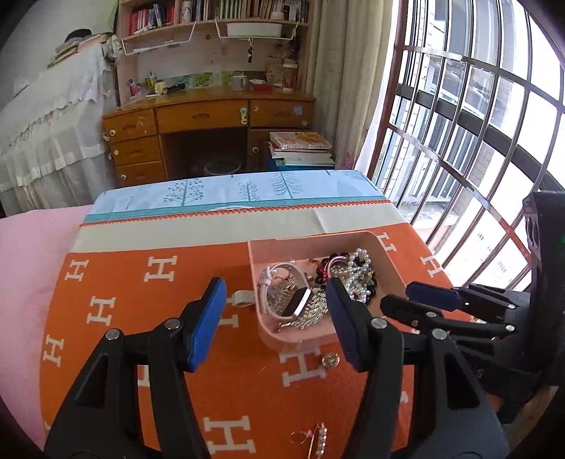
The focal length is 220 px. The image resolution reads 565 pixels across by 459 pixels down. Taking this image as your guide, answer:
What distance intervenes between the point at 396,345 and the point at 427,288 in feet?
0.436

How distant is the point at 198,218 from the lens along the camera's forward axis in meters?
0.350

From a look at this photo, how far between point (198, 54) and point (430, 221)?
2.194m

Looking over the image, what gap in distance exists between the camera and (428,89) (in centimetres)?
56.4

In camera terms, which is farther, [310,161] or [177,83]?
[177,83]

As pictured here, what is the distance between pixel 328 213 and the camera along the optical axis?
380mm

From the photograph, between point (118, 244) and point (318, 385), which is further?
point (118, 244)

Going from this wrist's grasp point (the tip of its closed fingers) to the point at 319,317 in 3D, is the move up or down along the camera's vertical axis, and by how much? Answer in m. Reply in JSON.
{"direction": "down", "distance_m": 0.071}

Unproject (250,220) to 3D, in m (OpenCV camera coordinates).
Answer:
(-0.042, -0.002, 0.355)

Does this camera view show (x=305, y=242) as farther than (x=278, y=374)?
Yes

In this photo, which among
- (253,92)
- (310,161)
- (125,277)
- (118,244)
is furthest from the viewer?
(253,92)

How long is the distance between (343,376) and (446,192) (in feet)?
6.234

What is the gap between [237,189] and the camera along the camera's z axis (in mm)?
423

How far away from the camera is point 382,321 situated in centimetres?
7.1

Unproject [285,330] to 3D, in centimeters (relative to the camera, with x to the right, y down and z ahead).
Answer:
(1.0, 12.0, 21.8)

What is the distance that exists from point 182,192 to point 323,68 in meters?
1.020

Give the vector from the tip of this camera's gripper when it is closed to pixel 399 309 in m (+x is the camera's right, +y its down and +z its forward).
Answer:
(0.091, 0.030, 0.001)

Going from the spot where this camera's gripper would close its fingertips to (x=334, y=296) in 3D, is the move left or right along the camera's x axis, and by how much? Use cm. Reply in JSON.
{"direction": "right", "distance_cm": 2.8}

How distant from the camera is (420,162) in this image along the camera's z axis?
699 millimetres

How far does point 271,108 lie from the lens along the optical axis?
1001 millimetres

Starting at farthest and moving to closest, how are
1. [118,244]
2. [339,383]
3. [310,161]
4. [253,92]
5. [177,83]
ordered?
1. [177,83]
2. [253,92]
3. [310,161]
4. [118,244]
5. [339,383]

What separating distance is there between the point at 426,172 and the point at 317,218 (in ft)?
4.620

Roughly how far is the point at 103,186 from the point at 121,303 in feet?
4.016

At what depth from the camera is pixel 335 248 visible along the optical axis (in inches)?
11.51

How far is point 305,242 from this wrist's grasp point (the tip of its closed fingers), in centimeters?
14.7

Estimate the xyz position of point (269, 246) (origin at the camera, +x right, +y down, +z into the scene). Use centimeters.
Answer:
(-0.8, 3.1, 26.7)

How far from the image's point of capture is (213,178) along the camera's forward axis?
0.451 m
